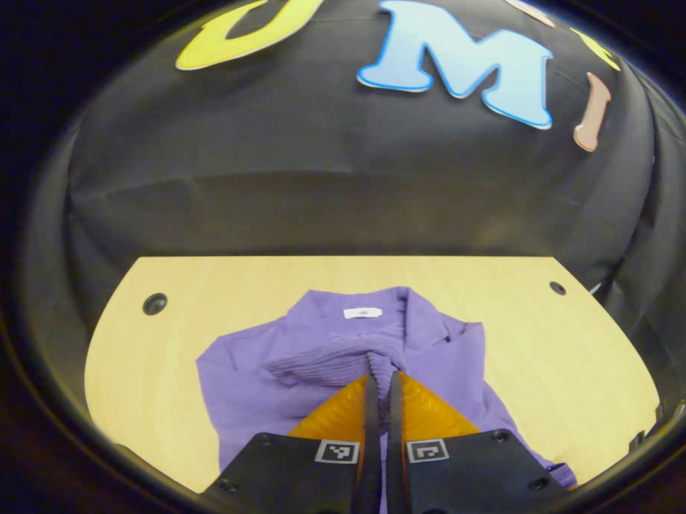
1. How far is the cardigan near (x=255, y=397) from where the picture was taken? I need it in centimeters. Format: JSON
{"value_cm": 21.6}
2. How far is the table near (x=540, y=344) from where the picture was taken? I need it in centimeters. Format: JSON
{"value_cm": 28.2}
3. How far is the spot at pixel (x=549, y=304) from where the picture was taken? I need it in centimeters. Format: JSON
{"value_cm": 36.9}
4. How far is the spot at pixel (x=577, y=221) from where the picture was taken? I need it in centimeters. Format: JSON
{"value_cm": 44.3}
5. How far is the spot at pixel (x=482, y=158) from where the picture was taken? I need it in centimeters. Format: JSON
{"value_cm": 37.5}
6. How far is the spot at pixel (x=232, y=249) from where the picture was taken? I need it in centimeters. Format: JSON
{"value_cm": 50.1}
